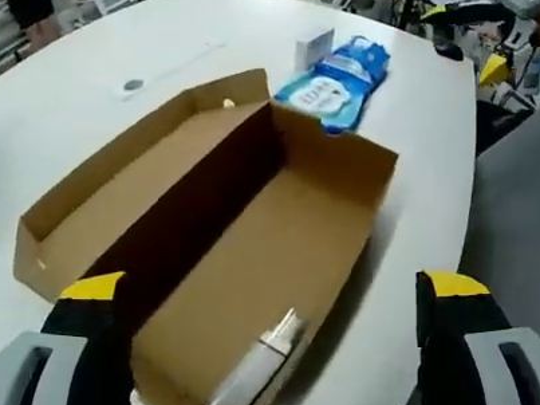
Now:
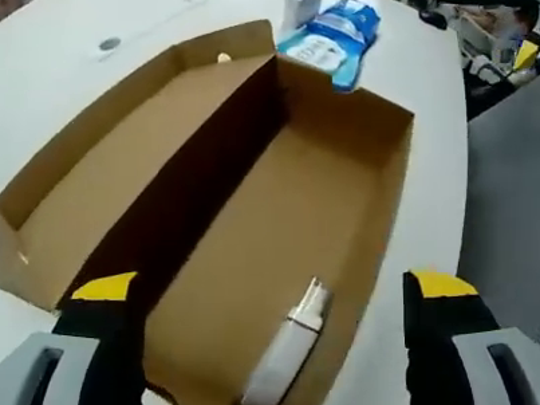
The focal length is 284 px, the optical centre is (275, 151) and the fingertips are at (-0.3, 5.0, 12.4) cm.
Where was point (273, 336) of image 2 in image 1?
[245, 355]
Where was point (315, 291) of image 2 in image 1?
[290, 320]
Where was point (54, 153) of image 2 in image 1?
[75, 182]
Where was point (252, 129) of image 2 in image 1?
[250, 169]
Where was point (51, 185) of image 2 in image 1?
[72, 208]
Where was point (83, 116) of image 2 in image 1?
[105, 150]
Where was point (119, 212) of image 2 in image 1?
[119, 234]
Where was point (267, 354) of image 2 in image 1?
[237, 371]
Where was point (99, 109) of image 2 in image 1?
[119, 145]
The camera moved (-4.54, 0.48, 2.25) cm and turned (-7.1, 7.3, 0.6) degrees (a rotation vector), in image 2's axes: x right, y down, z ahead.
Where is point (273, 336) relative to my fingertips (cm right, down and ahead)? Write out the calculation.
In image 1: (245, 355)
Lens distortion: large, but it mostly cancels out here
With the camera's turn undone = (245, 355) rotated by (7.1, -7.3, -0.6) degrees = (213, 310)
Disparity in x = 213 − 273 = -60 px
Pixels from centre = 213 − 275 = -62 px
Depth = (focal length × move right − pixels from centre × move ahead) / disparity = (284 × (-4.54) − (-62) × 2.25) / (-60) = (-1289.36 − (-139.5)) / (-60) = -1149.86 / (-60) = 19.2 cm
Right of the camera ≈ -0.2 cm
Down from the camera ≈ 14.8 cm
From the fingertips = (right, down, depth) − fingertips = (-0.2, 14.8, 19.2) − (-0.3, 5.0, 12.4) = (0.1, 9.8, 6.8) cm
Between the fingers? no
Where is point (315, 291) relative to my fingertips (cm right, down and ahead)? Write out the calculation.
In image 1: (290, 320)
Lens distortion: large, but it mostly cancels out here
With the camera's turn undone = (290, 320) rotated by (7.1, -7.3, -0.6) degrees = (255, 276)
Disparity in x = 255 − 315 = -60 px
Pixels from centre = 255 − 275 = -20 px
Depth = (focal length × move right − pixels from centre × move ahead) / disparity = (284 × (-4.54) − (-20) × 2.25) / (-60) = (-1289.36 − (-45)) / (-60) = -1244.36 / (-60) = 20.7 cm
Right of the camera ≈ 3.2 cm
Down from the camera ≈ 11.3 cm
From the fingertips = (right, down, depth) − fingertips = (3.2, 11.3, 20.7) − (-0.3, 5.0, 12.4) = (3.5, 6.3, 8.3) cm
Between the fingers? no
